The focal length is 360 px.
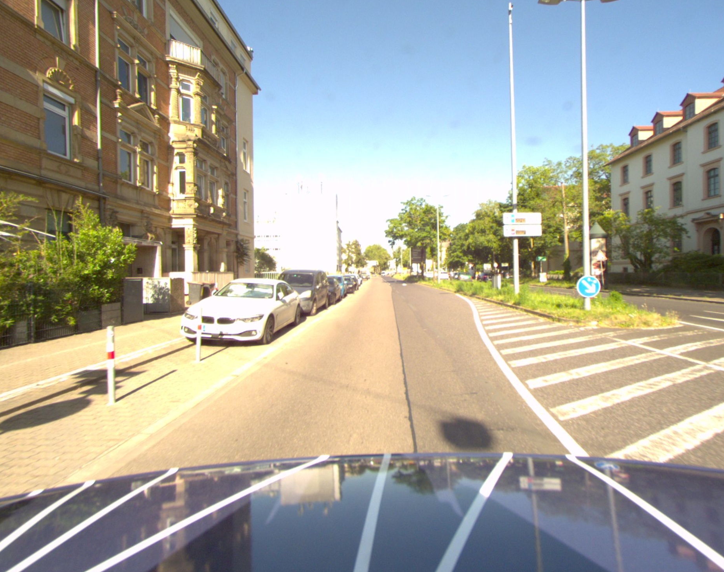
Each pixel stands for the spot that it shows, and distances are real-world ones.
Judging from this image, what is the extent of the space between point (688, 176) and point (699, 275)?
1207 cm

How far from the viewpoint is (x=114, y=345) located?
8.43m

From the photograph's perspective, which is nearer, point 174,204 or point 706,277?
point 174,204

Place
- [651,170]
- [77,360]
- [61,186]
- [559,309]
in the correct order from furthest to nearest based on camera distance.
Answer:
[651,170], [61,186], [559,309], [77,360]

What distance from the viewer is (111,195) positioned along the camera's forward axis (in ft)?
47.1

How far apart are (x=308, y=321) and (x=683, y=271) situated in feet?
89.5

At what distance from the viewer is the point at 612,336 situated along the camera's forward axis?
789cm

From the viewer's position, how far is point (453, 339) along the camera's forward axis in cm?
841

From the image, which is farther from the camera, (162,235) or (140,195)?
(162,235)

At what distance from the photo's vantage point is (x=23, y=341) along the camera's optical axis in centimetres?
788

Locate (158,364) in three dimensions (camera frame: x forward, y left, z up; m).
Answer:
(6.92, 3.70, -1.44)

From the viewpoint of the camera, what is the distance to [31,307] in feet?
26.4

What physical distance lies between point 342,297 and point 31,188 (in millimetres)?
13906

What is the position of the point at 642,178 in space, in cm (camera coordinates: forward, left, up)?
(3378, -2864, 1095)

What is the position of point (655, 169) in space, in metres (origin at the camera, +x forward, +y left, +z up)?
(31.97, -28.48, 11.22)

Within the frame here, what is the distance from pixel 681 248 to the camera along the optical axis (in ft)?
96.7

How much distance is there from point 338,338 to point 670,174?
37440mm

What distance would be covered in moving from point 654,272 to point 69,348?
120ft

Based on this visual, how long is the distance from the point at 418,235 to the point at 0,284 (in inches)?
1385

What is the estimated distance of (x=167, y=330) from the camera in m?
10.5

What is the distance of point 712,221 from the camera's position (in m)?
25.5

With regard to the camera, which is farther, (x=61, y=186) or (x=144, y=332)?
(x=61, y=186)

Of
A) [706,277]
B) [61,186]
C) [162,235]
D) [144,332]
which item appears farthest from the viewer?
[706,277]
